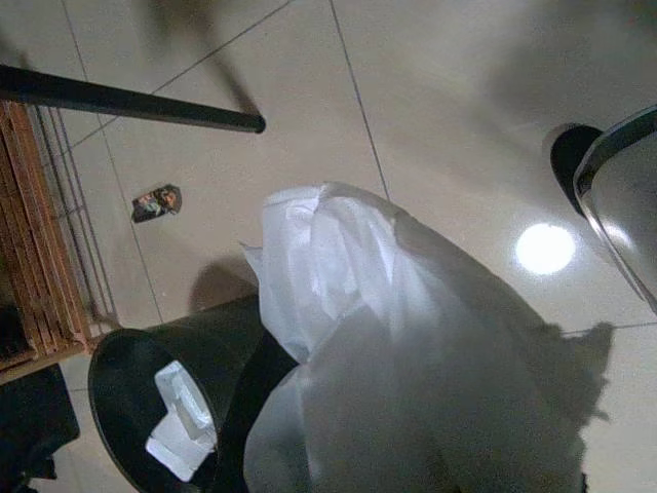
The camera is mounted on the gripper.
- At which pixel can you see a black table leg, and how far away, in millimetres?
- (134, 103), 439 millimeters
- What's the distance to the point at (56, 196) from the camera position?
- Approx. 1005 millimeters
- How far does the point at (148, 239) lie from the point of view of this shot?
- Approx. 871 millimeters
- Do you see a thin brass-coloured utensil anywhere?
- No
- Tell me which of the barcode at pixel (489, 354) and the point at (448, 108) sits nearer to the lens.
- No barcode in view
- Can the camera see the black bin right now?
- Yes
